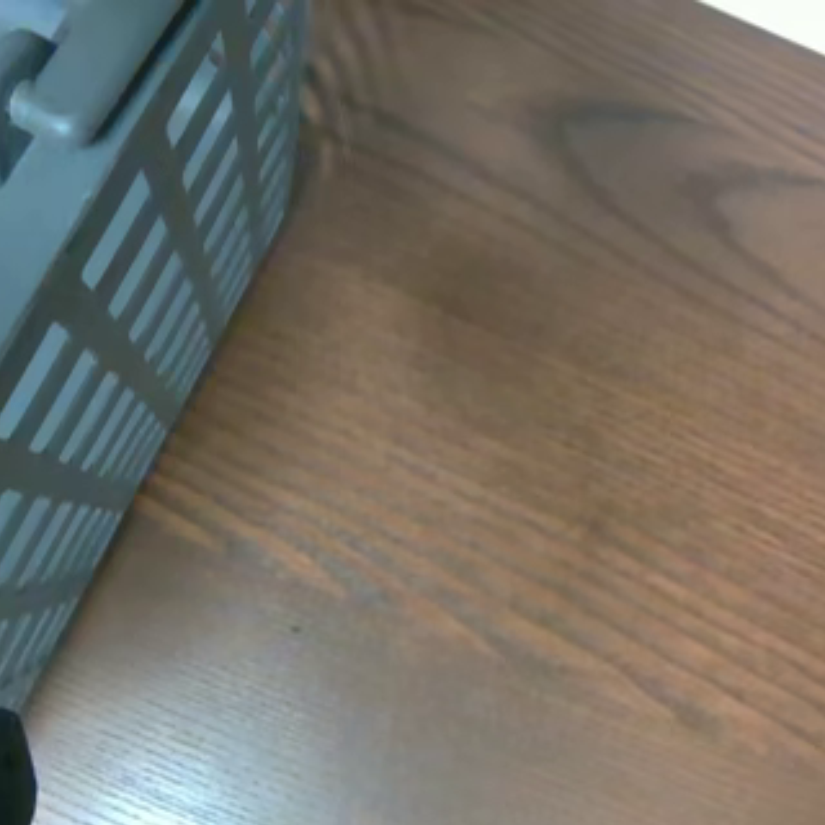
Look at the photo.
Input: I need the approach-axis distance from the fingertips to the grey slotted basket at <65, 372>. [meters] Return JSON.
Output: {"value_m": 0.10}
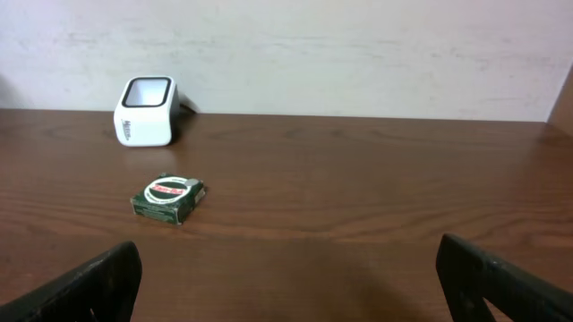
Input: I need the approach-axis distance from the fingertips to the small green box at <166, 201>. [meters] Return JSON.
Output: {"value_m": 0.21}
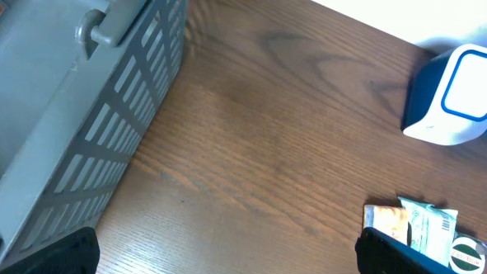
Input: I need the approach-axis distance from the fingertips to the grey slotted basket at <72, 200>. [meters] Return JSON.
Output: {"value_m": 0.09}
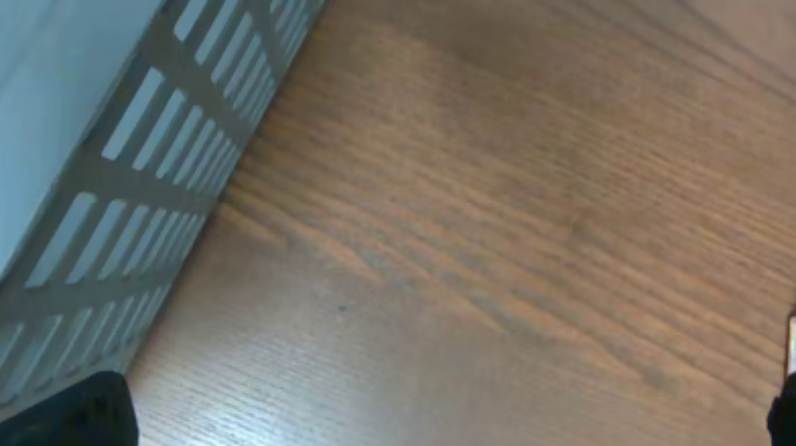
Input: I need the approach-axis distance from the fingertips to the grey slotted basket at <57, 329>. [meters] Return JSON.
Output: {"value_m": 0.08}
